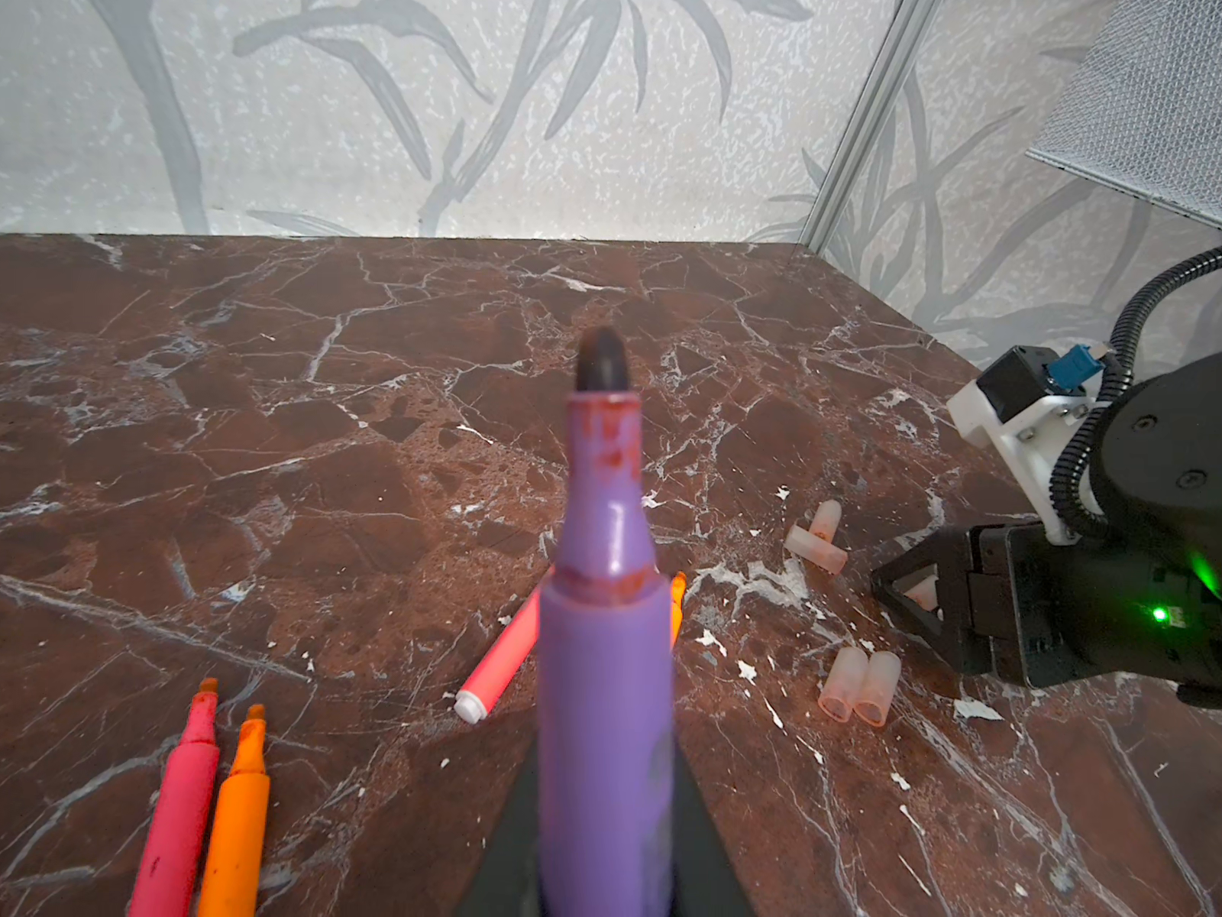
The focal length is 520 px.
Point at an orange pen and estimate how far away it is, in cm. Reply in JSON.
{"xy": [236, 845], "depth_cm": 16.8}
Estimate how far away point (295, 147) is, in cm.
46.8
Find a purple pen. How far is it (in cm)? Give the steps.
Position in the image: (582, 635)
Edges: (540, 622), (668, 622)
Size in the image = 668 - 540 = 128 px
Actual size ≈ 1.4 cm
Distance = focal length · actual size / size in the image = 520 · 1.4 / 128 = 5.7 cm
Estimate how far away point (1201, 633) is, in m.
0.187
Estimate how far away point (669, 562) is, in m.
0.306
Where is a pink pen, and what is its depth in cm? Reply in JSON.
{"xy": [179, 819], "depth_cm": 16.9}
